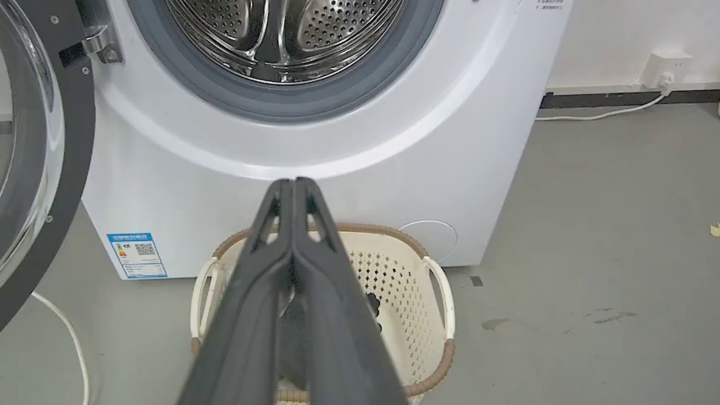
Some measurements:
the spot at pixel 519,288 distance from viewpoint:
72.1 centimeters
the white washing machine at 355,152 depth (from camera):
53.2 centimeters
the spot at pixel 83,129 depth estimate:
37.1 centimeters
